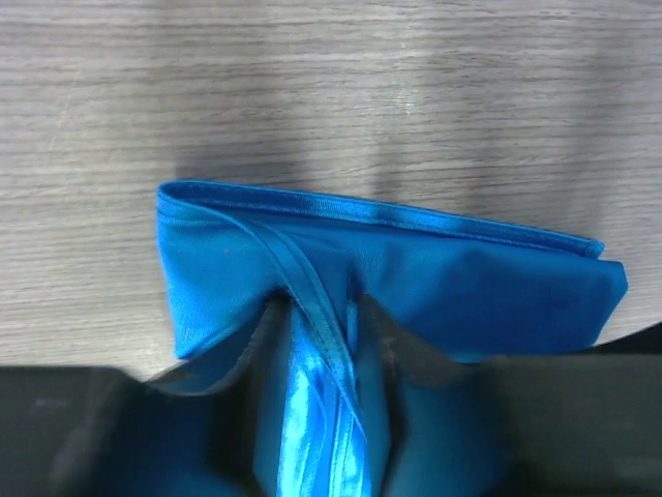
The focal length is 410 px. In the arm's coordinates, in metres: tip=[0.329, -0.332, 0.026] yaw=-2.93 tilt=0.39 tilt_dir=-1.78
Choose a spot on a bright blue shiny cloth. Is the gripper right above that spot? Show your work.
Bright blue shiny cloth: pixel (483, 289)
Where the gripper would land: (322, 300)
Offset right in the image ≈ 0.064 m
Offset up in the image ≈ -0.001 m
Image right, in the arm's axes = (cos(yaw), sin(yaw)) = (cos(-2.93), sin(-2.93)) = (-0.978, -0.210)
Image up, in the arm's axes = (-sin(yaw), cos(yaw)) = (0.210, -0.978)
Move = offset right * image right + offset up * image up = 0.064 * (-0.978, -0.210) + (-0.001) * (0.210, -0.978) = (-0.063, -0.012) m
Target = tip + move = (0.329, -0.332) + (-0.063, -0.012) = (0.266, -0.344) m
Distance to move = sqrt((-0.063)^2 + (-0.012)^2) = 0.064 m
Lined up (within 0.02 m)? 0.064 >= 0.02, so no
